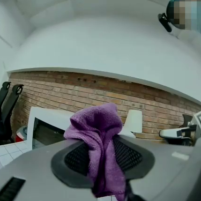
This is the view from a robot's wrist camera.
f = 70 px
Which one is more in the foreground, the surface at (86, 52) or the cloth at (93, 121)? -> cloth at (93, 121)
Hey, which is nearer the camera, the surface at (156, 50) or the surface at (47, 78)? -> surface at (156, 50)
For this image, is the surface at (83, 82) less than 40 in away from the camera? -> Yes.
